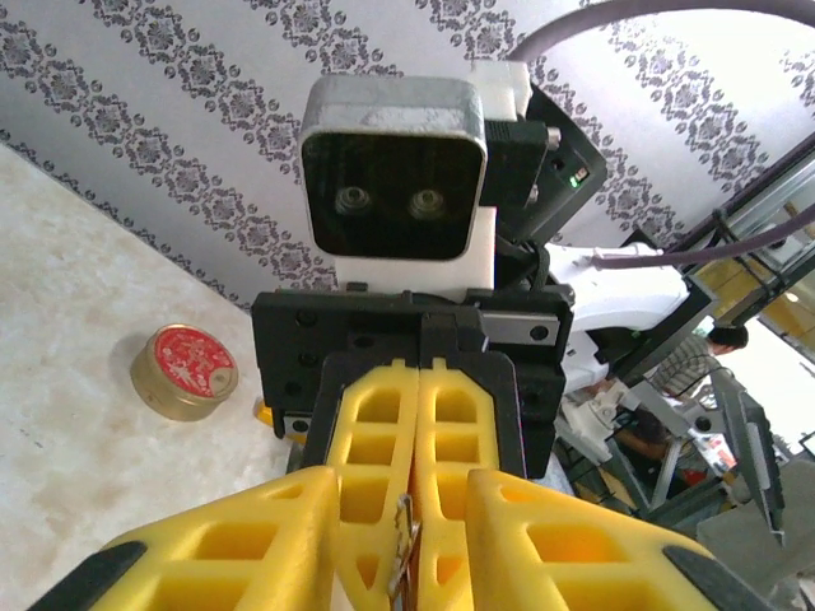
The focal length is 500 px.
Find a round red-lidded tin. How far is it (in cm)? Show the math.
Pixel: (185, 372)
Edge pixels: (146, 343), (219, 402)
Span in pixels = √((219 - 146)² + (402 - 343)²) = 94 px
True span ≈ 9.1 cm
Distance = focal length · true span / span in pixels = 500 · 9.1 / 94 = 48.4 cm
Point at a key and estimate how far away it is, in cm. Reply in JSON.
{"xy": [405, 550], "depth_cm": 10.4}
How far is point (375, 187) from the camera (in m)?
0.125
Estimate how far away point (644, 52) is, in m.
0.611
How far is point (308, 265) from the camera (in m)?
0.750
